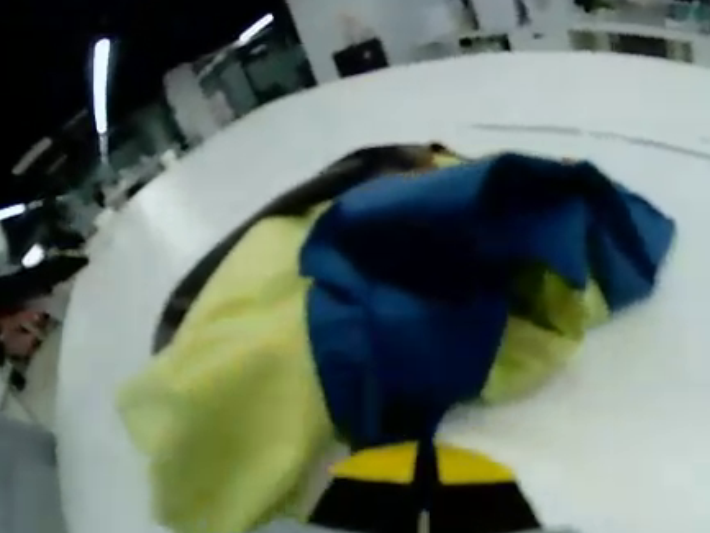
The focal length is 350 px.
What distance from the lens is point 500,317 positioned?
116mm

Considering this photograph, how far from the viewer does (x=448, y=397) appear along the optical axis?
0.117m

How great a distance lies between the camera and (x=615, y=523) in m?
0.063

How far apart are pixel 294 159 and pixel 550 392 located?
18.34 inches

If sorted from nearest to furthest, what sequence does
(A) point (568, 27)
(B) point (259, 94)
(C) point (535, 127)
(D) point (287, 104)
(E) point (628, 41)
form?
(C) point (535, 127), (D) point (287, 104), (A) point (568, 27), (E) point (628, 41), (B) point (259, 94)

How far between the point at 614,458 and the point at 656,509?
27 millimetres

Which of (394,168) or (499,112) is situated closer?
(394,168)

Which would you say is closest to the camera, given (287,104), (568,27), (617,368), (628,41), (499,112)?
(617,368)

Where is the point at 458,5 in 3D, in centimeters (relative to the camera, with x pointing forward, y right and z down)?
(192.8, 64.7, -194.8)

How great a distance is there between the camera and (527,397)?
0.378 feet

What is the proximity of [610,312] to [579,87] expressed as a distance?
43.3 centimetres

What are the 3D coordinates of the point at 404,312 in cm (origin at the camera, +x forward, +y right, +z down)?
(12.1, 1.7, 1.6)

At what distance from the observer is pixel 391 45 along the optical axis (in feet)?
7.574

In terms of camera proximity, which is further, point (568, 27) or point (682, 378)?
point (568, 27)

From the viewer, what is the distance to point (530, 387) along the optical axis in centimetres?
11.8

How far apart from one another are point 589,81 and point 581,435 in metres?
0.545

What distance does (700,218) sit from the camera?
132 millimetres

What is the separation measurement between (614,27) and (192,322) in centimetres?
259.9

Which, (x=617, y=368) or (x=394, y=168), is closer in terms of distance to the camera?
(x=617, y=368)

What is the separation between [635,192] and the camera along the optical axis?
0.557ft

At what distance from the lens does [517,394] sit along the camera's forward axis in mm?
118

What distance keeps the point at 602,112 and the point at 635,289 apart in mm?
298

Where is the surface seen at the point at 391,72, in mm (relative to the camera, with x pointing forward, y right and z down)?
(955, 88, -607)
